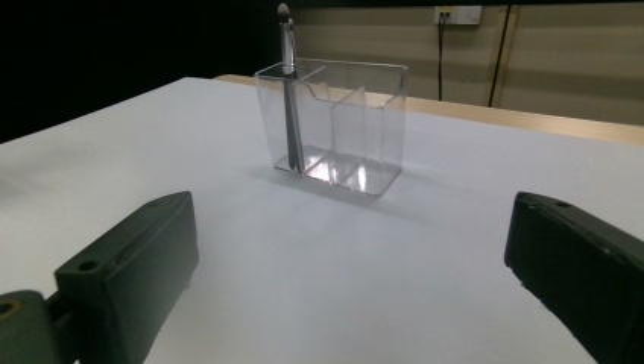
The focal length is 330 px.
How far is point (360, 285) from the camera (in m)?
0.217
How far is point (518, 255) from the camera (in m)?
0.088
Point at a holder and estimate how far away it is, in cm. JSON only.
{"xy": [340, 132], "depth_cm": 27.6}
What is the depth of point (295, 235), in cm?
26.4
